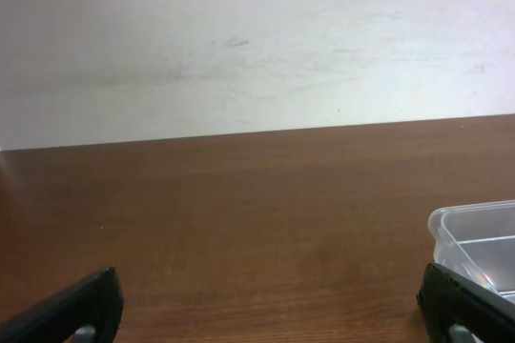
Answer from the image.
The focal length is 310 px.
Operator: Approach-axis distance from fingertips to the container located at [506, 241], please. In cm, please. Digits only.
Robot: 12.5
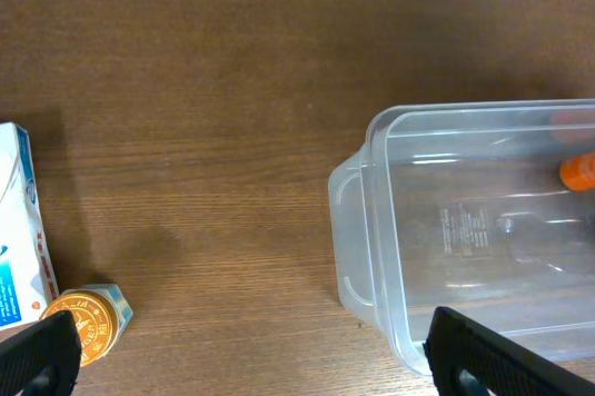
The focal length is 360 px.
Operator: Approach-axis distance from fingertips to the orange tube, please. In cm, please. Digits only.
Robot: 18.8
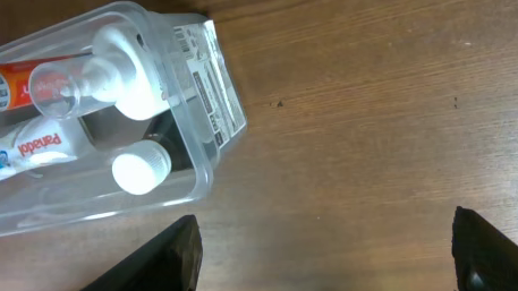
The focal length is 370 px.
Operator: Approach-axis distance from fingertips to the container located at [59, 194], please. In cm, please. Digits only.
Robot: 25.2
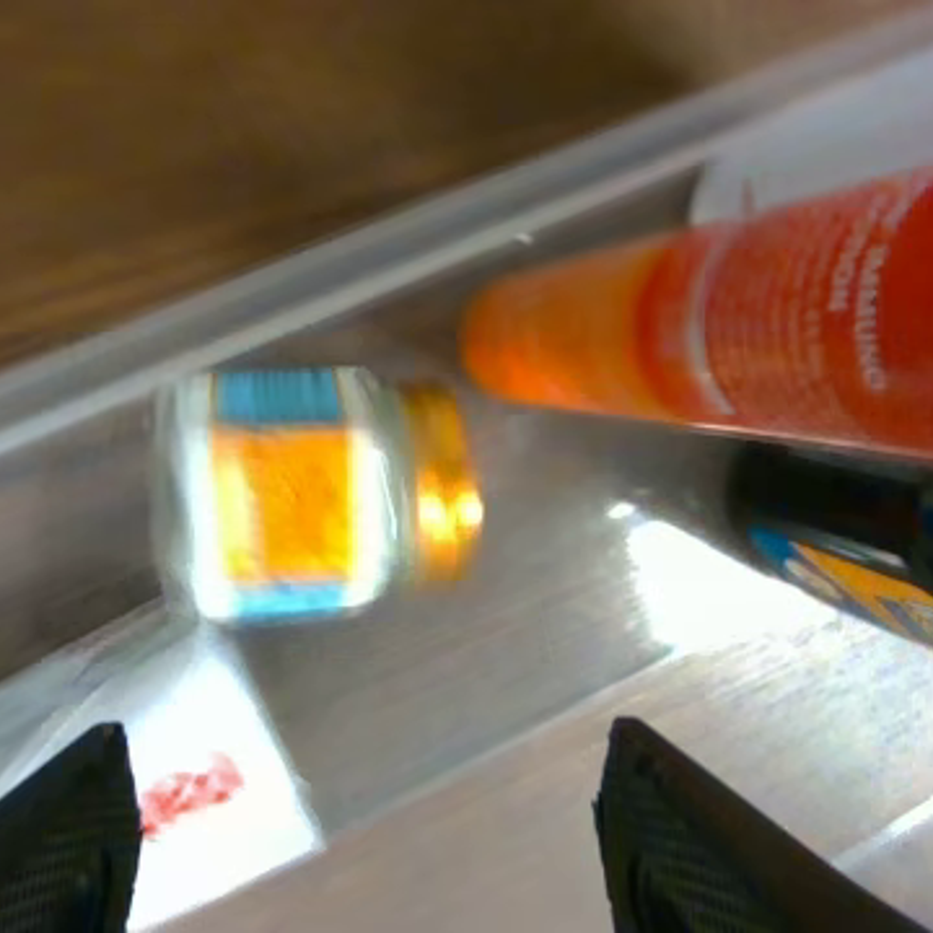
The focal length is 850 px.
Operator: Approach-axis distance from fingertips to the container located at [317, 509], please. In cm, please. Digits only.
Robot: 4.8
